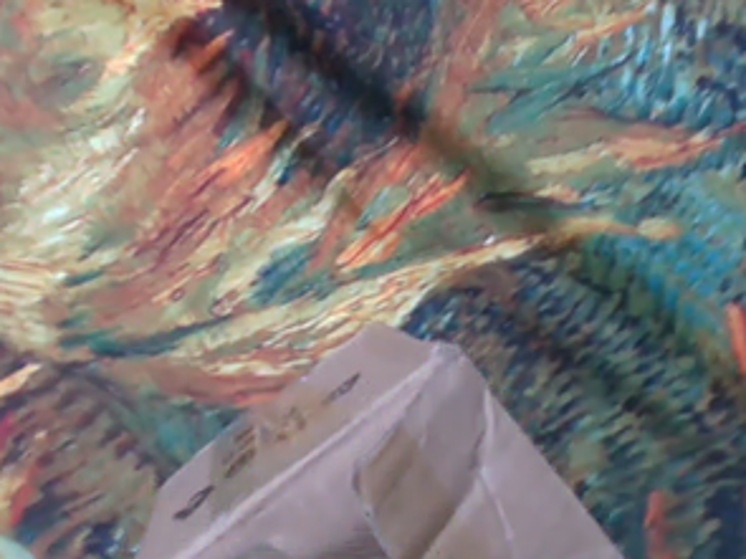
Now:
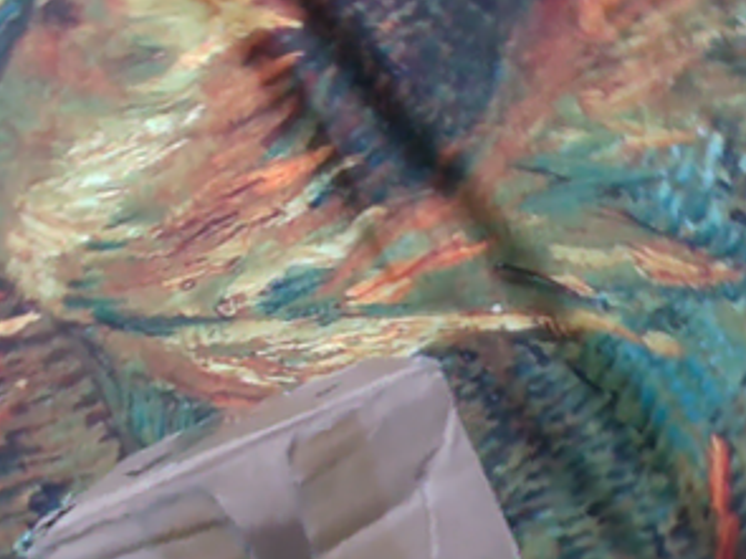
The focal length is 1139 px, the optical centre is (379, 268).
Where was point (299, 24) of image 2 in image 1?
[220, 2]
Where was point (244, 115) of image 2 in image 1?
[187, 109]
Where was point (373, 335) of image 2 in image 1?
[373, 295]
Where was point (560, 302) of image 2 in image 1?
[549, 216]
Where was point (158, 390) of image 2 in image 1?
[177, 406]
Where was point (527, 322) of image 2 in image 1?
[522, 246]
